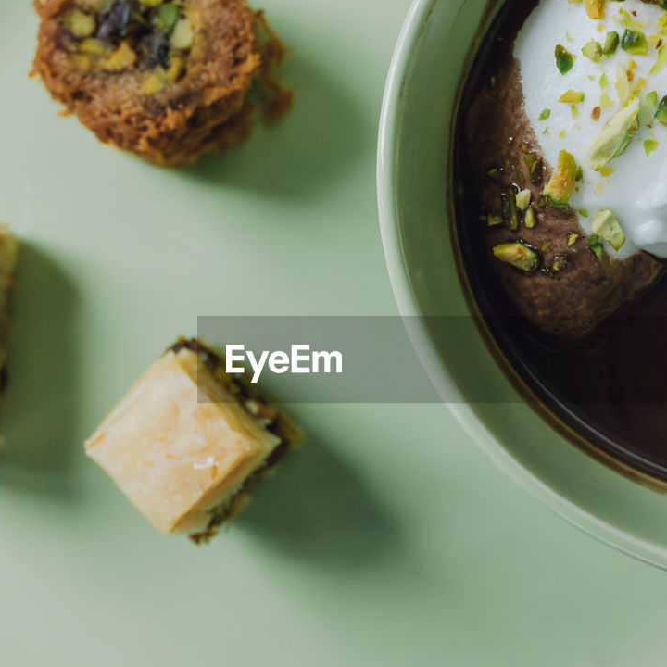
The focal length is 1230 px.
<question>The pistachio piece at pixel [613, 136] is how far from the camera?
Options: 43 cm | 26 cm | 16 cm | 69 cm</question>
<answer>16 cm</answer>
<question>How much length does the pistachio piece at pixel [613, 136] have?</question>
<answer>1 cm</answer>
